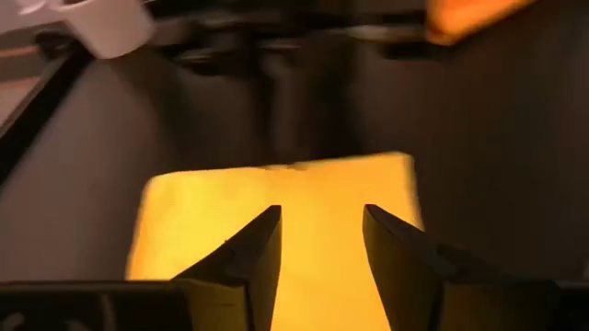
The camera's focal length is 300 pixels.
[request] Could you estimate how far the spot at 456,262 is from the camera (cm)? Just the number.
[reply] 6.4
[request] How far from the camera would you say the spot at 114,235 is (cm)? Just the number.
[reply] 24.0
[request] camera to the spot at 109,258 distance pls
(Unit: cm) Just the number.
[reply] 22.8
